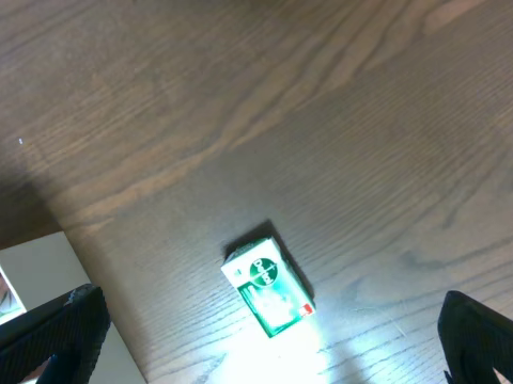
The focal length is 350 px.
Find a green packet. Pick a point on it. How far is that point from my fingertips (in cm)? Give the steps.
Where the fingertips would meet: at (267, 317), depth: about 9.5 cm
Green packet: at (258, 271), depth: about 32.7 cm
Forward = object depth - fingertip depth = 32.7 - 9.5 = 23.2 cm
Right of the fingertips: about -0.9 cm
Down from the fingertips: about 4.2 cm
Straight-line distance = sqrt(forward^2 + right^2 + down^2) = sqrt(23.2^2 + (-0.9)^2 + 4.2^2) = 23.6 cm
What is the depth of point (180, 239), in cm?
35.5
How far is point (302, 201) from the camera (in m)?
0.351
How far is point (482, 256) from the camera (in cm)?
35.3
